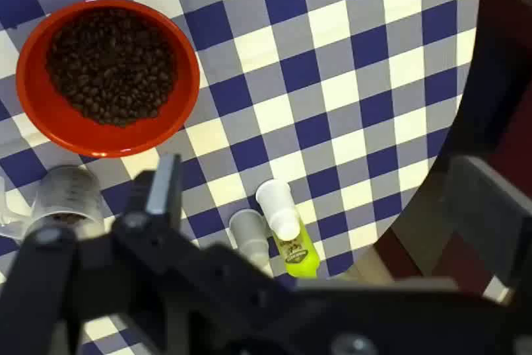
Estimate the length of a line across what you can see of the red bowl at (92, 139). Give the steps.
True size ~ 15.6 cm
Edges: (16, 78), (199, 78)
Apparent size = 199 - 16 = 183 px
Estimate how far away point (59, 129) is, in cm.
45.9
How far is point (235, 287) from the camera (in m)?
0.086
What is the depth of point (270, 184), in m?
0.600
